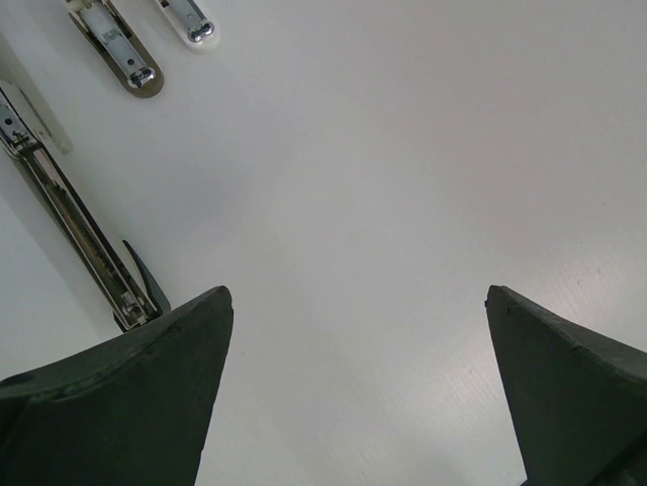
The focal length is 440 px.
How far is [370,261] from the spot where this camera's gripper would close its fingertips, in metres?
0.17

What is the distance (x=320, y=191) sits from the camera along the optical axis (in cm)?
32.2

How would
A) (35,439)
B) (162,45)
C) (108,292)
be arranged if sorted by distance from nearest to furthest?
(35,439)
(108,292)
(162,45)

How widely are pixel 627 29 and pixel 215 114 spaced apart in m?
0.34

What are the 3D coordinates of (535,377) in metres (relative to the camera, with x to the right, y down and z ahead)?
(0.053, 0.034, 0.104)

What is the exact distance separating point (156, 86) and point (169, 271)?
130 mm

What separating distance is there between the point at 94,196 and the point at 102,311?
79 millimetres

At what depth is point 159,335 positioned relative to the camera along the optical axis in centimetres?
10.3

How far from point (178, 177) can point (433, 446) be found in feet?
0.88

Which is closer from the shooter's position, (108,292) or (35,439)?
(35,439)

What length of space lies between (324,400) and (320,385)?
0.037 ft

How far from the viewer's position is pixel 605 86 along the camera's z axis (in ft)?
1.09

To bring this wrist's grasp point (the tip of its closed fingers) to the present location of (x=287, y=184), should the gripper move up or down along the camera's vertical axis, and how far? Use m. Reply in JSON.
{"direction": "up", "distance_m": 0.061}

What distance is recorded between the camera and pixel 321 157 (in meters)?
0.32

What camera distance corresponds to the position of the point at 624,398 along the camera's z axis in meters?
0.07

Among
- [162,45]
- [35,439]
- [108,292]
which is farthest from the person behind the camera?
[162,45]

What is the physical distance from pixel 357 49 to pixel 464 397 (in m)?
0.27

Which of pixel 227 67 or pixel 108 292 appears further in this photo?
pixel 227 67

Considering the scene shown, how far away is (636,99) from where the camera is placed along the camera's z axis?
13.17 inches

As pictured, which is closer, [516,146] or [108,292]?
[108,292]

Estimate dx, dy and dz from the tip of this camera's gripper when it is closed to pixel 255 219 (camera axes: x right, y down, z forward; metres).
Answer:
(-0.060, -0.036, 0.170)

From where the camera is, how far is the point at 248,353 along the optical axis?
1.032 feet

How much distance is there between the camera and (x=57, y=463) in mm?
69

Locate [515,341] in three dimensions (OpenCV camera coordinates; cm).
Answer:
(5.4, 2.8, 11.8)

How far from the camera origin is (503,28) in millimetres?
333

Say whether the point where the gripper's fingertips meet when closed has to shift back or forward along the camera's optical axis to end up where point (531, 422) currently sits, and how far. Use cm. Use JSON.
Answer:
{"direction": "back", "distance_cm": 4.1}

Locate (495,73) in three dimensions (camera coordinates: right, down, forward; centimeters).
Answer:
(13.5, -13.3, 33.1)
